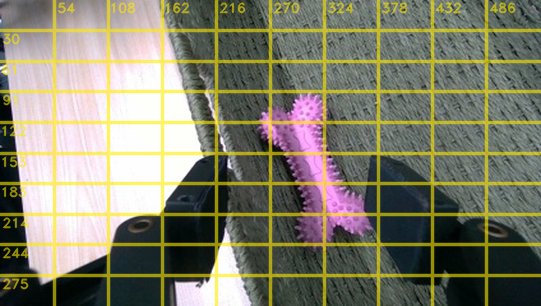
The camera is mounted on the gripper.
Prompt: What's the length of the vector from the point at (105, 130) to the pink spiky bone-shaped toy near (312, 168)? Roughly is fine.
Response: I'd say 22cm.

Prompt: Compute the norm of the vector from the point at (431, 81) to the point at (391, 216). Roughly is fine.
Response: Somewhere around 20cm.

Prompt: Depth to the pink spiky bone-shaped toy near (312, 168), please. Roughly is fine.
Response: Maybe 21cm.

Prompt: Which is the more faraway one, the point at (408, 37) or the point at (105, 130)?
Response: The point at (105, 130) is more distant.

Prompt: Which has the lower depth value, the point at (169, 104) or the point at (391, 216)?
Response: Pretty sure it's the point at (391, 216).

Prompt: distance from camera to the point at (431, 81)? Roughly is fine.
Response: 23cm or so.

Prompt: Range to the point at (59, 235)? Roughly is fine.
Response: Close to 27cm.

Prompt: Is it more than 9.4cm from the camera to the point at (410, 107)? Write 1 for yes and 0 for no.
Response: 1

